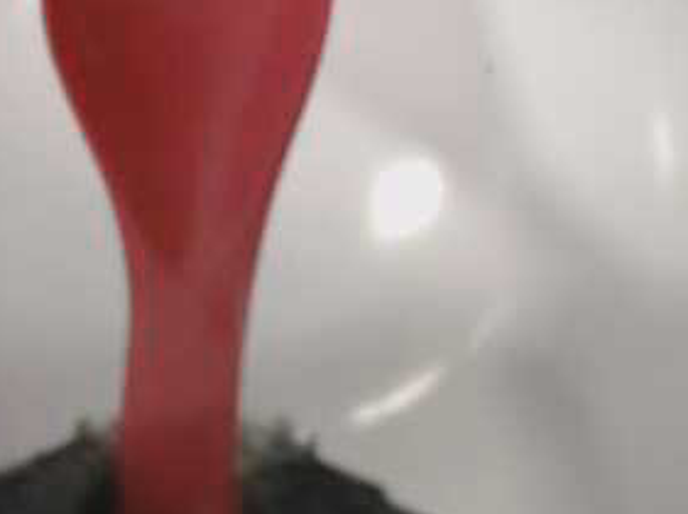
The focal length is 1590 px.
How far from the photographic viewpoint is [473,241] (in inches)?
9.25

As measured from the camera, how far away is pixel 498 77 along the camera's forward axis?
22.7cm

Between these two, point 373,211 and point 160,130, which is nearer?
point 160,130

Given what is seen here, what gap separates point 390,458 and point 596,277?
4.0cm

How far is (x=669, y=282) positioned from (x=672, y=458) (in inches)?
0.93

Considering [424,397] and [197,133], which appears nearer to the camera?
[197,133]

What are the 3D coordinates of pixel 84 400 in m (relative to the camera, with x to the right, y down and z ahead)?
(-0.040, 0.022, 0.241)

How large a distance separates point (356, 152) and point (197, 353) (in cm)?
8.8

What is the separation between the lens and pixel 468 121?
0.231 meters

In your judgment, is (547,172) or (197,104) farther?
(547,172)

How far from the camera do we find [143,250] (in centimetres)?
16.1

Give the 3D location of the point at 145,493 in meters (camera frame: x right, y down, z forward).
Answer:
(-0.019, 0.022, 0.148)

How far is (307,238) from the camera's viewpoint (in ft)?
0.797

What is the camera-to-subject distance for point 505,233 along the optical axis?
0.760ft

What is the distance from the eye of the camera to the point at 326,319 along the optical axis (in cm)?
24.3

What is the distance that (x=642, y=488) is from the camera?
0.659ft

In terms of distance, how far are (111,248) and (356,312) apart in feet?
0.127

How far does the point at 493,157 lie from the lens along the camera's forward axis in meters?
0.231

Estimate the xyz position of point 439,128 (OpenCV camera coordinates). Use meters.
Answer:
(0.014, -0.018, 0.234)

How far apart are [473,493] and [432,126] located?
0.053 m

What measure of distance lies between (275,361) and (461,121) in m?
0.046
